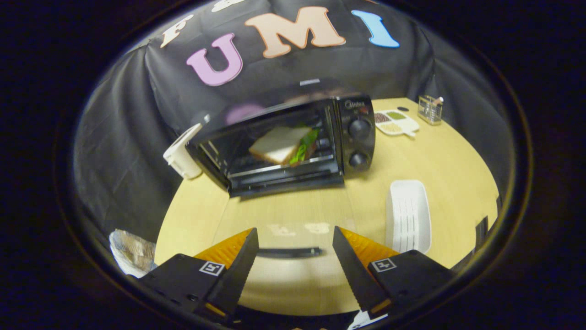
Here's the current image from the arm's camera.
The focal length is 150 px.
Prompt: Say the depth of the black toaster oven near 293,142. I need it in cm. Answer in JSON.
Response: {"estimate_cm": 27.3}

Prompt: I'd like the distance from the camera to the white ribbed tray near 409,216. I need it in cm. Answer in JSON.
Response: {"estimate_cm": 20.1}

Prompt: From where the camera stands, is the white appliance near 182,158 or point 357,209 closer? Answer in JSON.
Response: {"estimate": "point 357,209"}

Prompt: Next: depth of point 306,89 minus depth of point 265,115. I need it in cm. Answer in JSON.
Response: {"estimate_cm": 5.0}

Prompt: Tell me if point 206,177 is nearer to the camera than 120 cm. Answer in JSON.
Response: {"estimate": true}

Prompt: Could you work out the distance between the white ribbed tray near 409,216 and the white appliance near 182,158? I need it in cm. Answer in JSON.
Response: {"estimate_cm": 68.4}

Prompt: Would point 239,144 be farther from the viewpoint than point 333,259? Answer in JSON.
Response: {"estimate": true}

